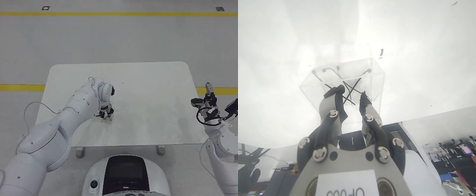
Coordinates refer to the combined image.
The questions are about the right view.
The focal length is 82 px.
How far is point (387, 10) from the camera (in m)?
0.085
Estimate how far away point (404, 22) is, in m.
0.092
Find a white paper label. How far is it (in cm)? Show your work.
Location: (346, 182)
Endpoints: (317, 182), (376, 182)
Span in pixels = 376 - 317 = 59 px
Real span: about 3.3 cm
Distance from the camera = focal length * real span / span in pixels = 82 * 3.3 / 59 = 4.6 cm
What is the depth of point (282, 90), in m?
0.145
